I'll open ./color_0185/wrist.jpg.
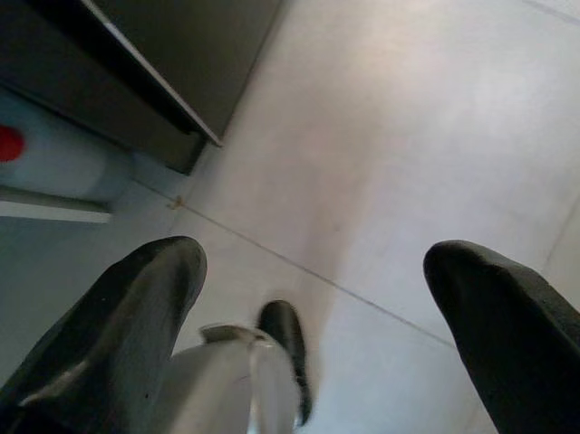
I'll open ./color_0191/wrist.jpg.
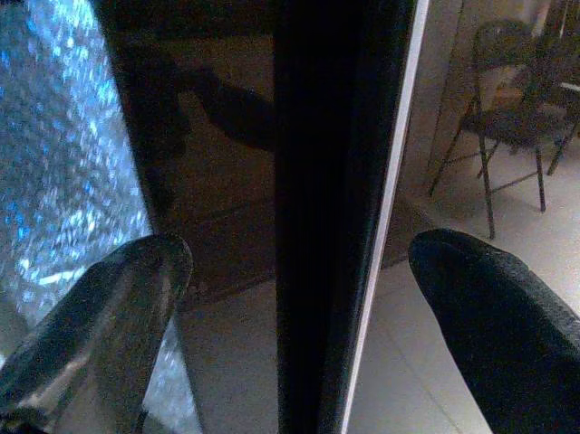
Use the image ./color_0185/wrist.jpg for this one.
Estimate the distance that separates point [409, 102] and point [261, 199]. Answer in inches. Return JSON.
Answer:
{"value_in": 11.6}
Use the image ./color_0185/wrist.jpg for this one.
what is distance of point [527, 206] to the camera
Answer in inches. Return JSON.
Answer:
{"value_in": 23.0}
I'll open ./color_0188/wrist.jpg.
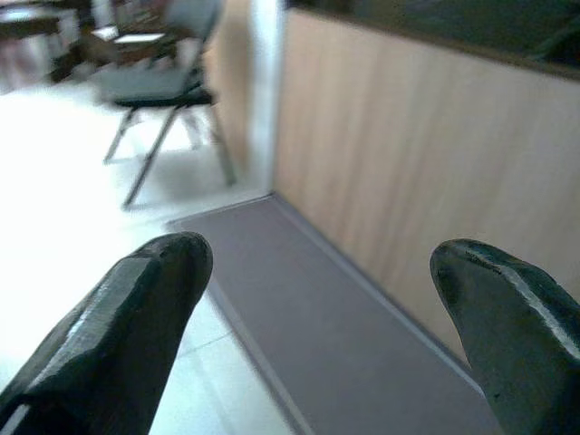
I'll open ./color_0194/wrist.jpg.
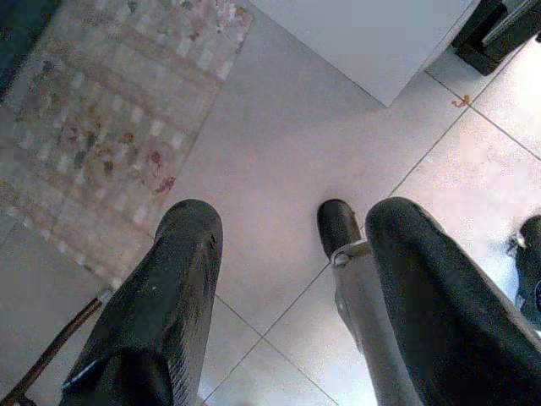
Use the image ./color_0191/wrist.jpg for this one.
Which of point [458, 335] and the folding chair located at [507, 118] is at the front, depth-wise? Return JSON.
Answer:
{"value": "point [458, 335]"}
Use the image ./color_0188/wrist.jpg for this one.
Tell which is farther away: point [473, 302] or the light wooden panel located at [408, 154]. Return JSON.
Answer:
{"value": "light wooden panel located at [408, 154]"}
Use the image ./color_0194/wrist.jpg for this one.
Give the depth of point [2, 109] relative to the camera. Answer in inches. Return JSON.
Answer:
{"value_in": 28.8}
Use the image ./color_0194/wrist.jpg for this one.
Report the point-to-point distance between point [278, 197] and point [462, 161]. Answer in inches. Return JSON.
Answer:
{"value_in": 12.8}
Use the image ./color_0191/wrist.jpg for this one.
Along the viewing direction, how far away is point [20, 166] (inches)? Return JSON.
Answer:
{"value_in": 6.9}
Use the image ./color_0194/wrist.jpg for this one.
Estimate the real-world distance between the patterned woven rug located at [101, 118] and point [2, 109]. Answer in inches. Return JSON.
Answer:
{"value_in": 9.2}
